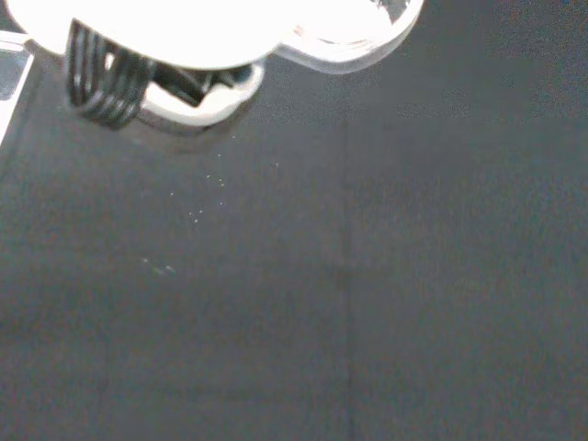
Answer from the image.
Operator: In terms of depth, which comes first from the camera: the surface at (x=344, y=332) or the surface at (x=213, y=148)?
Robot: The surface at (x=344, y=332).
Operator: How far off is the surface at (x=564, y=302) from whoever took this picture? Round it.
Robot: 33 centimeters.
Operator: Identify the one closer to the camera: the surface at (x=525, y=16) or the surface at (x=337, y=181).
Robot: The surface at (x=337, y=181).
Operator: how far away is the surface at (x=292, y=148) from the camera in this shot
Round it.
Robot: 36 centimeters.
